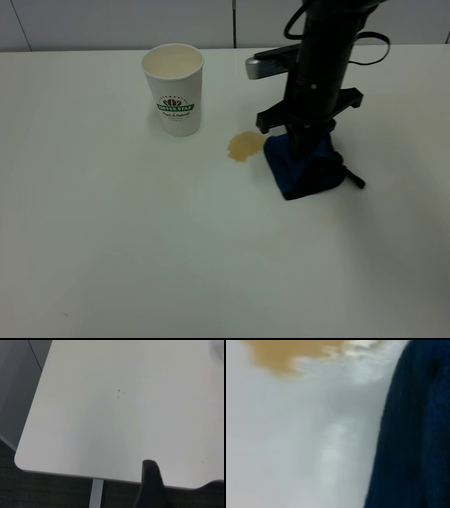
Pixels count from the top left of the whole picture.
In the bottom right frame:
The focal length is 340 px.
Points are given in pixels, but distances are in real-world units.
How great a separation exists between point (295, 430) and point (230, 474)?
3.8cm

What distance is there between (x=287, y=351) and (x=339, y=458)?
0.166ft

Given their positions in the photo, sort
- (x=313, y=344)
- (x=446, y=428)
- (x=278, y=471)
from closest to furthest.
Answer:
(x=446, y=428)
(x=313, y=344)
(x=278, y=471)

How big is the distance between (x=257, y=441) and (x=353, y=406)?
0.045m

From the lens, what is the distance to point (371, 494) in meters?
0.141

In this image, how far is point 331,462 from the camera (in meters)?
0.152

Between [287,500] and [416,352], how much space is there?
0.295 feet

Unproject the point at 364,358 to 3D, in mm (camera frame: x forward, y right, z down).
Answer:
(133, 10, -26)

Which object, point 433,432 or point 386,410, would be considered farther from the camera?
point 386,410

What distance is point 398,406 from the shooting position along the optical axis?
0.127 meters

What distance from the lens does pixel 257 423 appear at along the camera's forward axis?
0.149 meters

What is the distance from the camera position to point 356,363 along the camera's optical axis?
5.30 inches

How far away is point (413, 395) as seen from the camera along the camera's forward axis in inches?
4.76

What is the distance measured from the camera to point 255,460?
15.5 cm

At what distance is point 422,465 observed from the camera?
120 mm

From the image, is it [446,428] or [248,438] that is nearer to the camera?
[446,428]

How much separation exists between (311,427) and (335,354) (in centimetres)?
3.3

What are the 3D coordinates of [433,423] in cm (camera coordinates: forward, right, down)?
(11.5, 3.2, 0.0)

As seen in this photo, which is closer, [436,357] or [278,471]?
[436,357]

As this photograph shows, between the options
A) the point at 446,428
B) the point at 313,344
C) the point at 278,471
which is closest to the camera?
the point at 446,428

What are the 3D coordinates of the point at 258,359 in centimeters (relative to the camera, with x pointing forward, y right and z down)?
(13.8, -3.2, -2.6)

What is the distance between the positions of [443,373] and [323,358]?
0.048 m

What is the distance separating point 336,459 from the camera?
151 millimetres
